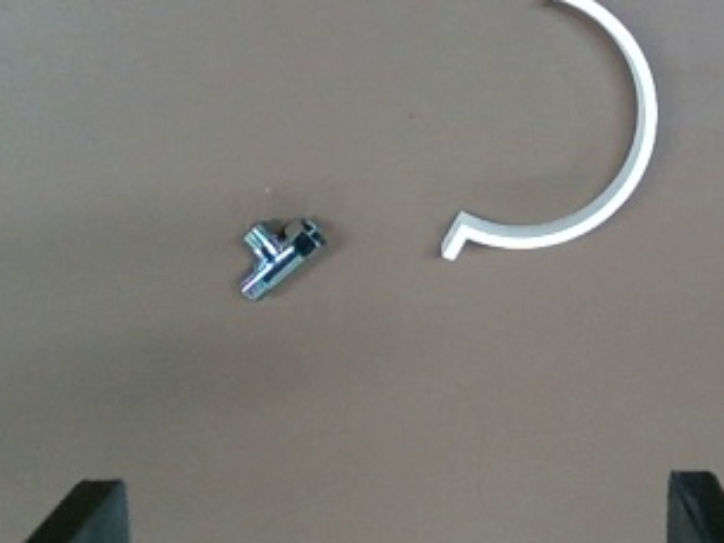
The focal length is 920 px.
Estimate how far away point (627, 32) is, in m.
0.56
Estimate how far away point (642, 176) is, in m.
0.57
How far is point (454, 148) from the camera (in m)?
0.57
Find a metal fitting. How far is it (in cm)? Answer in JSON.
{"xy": [281, 247], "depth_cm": 55.6}
